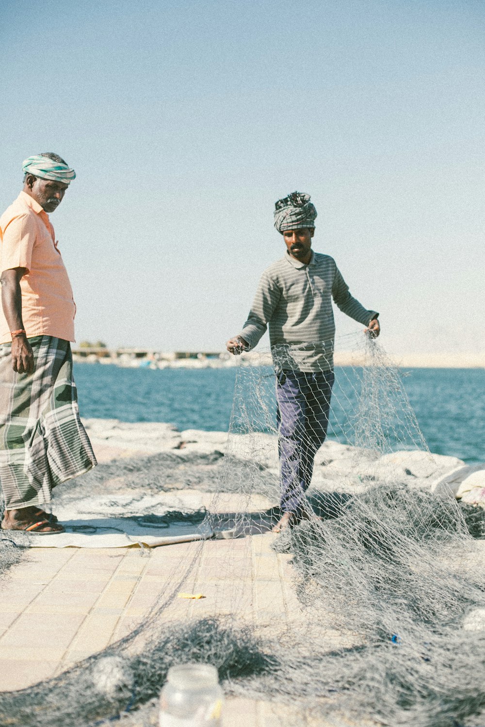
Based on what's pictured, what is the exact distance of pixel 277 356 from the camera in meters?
3.64

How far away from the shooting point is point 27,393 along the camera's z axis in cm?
344

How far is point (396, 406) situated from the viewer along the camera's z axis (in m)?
3.90

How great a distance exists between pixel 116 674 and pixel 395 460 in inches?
176

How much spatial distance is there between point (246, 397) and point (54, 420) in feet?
3.36

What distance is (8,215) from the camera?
337 centimetres

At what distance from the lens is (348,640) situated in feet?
7.19

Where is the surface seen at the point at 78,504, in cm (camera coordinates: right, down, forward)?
(-108, 93, 433)

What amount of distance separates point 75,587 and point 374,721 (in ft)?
4.98

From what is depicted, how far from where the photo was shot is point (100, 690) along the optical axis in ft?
5.73

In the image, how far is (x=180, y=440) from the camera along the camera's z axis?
8148mm

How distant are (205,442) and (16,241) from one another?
481cm

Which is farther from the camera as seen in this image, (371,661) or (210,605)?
(210,605)

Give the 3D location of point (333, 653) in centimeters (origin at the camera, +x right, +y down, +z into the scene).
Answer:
(28, 90, 204)

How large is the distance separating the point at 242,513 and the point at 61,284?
1.56m

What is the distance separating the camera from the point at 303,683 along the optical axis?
1.85m

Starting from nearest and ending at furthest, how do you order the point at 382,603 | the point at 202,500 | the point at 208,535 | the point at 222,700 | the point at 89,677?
the point at 222,700 < the point at 89,677 < the point at 382,603 < the point at 208,535 < the point at 202,500

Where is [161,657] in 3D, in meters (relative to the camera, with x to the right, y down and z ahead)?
(-0.24, 0.85, 1.90)

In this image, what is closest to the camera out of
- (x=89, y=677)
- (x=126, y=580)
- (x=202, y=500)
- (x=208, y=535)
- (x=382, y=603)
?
(x=89, y=677)

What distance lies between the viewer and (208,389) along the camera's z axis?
56688 millimetres

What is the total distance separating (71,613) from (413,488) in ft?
7.13

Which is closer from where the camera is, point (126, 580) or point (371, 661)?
point (371, 661)

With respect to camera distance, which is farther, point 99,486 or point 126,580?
point 99,486
